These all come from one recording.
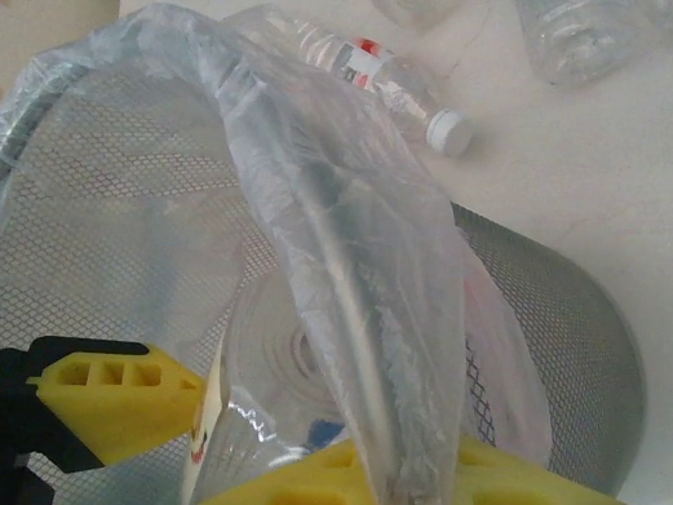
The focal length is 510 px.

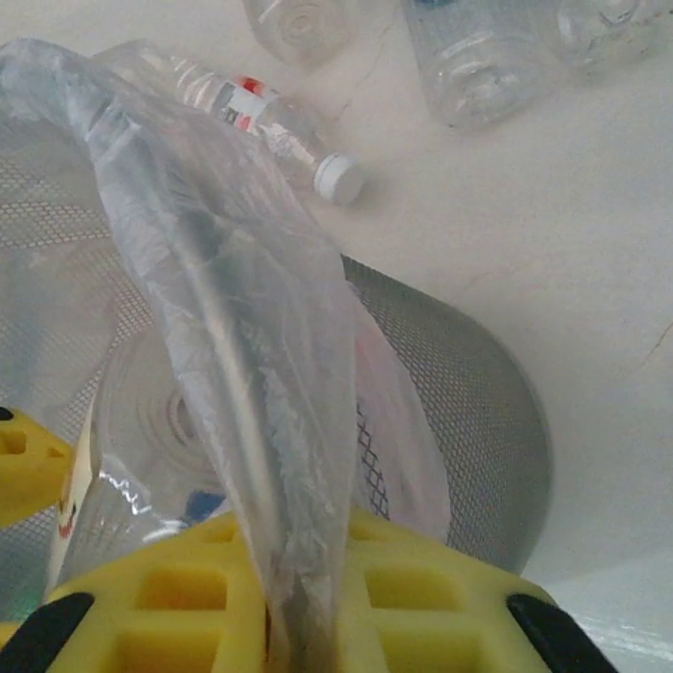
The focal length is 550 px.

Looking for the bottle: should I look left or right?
right
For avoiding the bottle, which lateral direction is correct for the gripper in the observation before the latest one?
left
